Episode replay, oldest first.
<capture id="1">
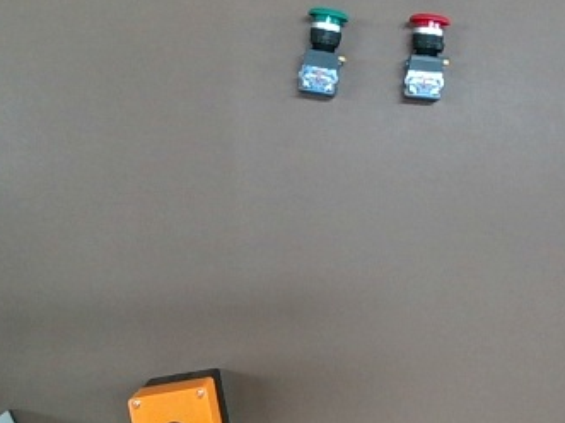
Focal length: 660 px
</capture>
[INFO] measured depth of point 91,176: 679 mm
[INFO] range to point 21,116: 683 mm
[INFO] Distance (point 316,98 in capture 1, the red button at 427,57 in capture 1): 114 mm
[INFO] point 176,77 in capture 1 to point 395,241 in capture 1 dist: 265 mm
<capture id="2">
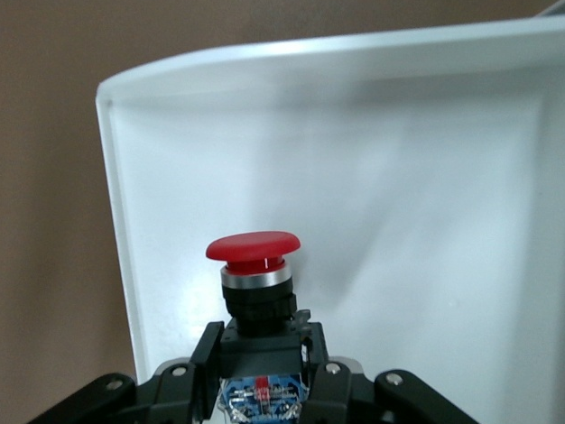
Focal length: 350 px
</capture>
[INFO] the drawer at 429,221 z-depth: 195 mm
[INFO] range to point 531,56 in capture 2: 169 mm
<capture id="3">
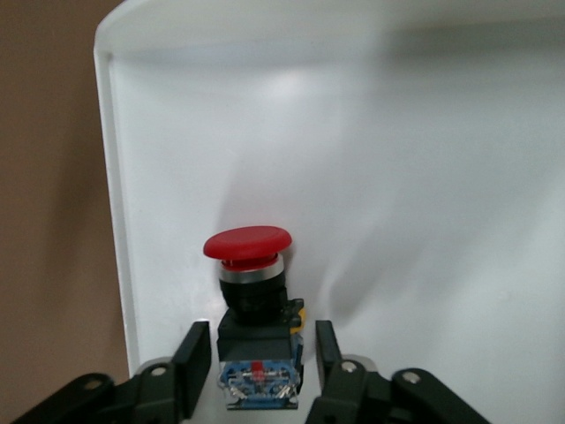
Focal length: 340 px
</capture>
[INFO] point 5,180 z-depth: 209 mm
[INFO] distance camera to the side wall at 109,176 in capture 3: 174 mm
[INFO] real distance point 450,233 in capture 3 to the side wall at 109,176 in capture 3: 174 mm
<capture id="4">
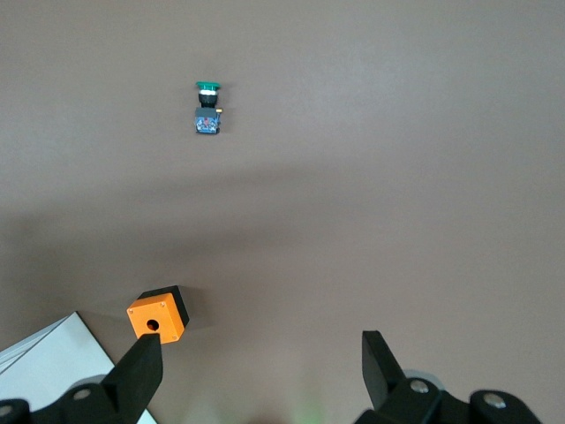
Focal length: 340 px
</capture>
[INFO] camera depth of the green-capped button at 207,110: 536 mm
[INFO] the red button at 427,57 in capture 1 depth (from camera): 616 mm
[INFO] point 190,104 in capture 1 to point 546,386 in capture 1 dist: 457 mm
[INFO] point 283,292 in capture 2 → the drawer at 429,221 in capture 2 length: 100 mm
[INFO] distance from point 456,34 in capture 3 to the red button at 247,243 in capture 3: 133 mm
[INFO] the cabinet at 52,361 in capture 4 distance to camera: 559 mm
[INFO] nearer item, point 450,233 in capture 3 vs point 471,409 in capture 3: Point 471,409 in capture 3
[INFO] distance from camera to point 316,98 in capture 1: 653 mm
